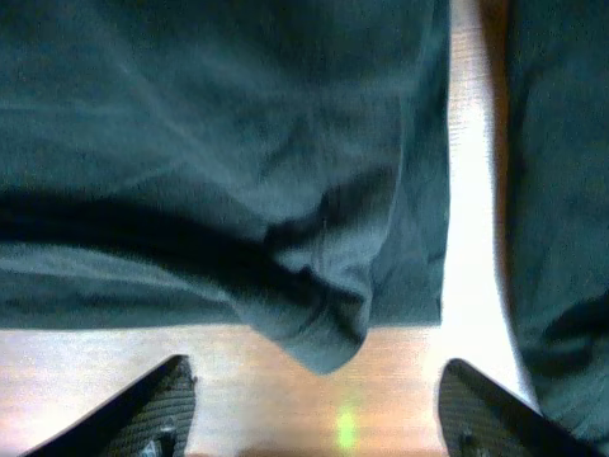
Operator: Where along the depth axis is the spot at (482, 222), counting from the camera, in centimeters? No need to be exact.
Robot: ~16 cm
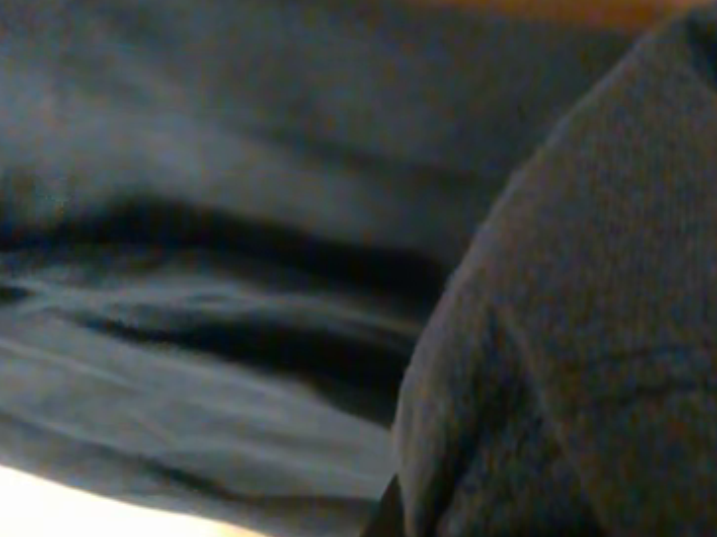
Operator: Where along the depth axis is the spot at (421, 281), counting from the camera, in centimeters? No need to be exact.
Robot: ~17 cm
